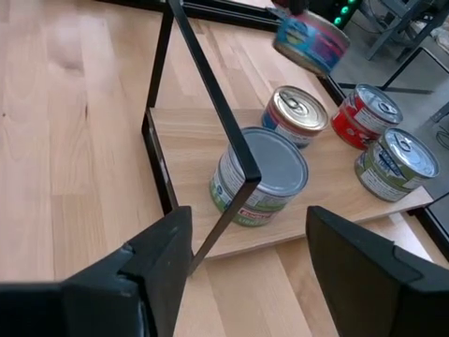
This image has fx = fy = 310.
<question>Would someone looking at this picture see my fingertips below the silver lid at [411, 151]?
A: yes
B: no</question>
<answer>A</answer>
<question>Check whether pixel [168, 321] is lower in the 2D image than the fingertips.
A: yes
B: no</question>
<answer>A</answer>
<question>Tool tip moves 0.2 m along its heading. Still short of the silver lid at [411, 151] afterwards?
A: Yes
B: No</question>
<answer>A</answer>
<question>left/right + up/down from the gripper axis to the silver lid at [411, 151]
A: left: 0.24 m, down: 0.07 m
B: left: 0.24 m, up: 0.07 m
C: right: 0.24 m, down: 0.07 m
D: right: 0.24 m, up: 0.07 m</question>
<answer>C</answer>
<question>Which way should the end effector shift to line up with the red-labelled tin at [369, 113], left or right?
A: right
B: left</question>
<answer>A</answer>
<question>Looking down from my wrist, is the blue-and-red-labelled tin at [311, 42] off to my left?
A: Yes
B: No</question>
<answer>B</answer>
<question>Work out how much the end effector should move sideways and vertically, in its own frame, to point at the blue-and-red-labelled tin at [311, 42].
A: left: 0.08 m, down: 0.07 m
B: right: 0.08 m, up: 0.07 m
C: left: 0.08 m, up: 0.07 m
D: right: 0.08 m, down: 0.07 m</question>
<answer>B</answer>
